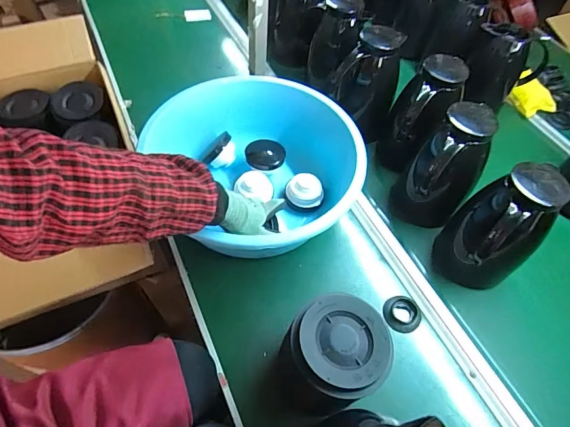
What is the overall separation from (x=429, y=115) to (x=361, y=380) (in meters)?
0.48

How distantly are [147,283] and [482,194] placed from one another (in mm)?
848

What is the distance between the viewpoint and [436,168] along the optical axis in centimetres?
59.4

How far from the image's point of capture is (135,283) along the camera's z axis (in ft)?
3.40

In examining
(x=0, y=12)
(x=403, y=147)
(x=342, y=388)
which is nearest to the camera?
(x=342, y=388)

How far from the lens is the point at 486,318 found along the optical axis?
0.67 metres

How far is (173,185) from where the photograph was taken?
44.5 cm

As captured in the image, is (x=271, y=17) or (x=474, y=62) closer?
(x=474, y=62)

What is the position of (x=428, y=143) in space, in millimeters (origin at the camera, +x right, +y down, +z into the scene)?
(249, -121, 654)

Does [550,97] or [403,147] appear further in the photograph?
[550,97]

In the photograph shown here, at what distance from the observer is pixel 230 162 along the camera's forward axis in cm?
77.9

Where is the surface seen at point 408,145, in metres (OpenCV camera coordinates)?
(0.245, -0.135, 0.751)

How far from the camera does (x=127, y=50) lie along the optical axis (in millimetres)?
1168

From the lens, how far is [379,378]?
42.9 cm

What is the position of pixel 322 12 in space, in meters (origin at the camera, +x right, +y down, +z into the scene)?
(0.081, -0.439, 0.825)

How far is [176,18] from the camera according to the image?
113.1 centimetres

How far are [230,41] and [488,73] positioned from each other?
27.15 inches

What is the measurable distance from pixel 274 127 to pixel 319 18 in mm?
287

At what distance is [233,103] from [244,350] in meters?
0.46

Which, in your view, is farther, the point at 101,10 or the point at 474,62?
the point at 101,10

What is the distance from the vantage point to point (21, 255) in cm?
34.2

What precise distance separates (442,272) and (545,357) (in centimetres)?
23.3

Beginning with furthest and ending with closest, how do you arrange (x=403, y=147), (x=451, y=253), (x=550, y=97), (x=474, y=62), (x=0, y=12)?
(x=0, y=12) → (x=550, y=97) → (x=474, y=62) → (x=403, y=147) → (x=451, y=253)
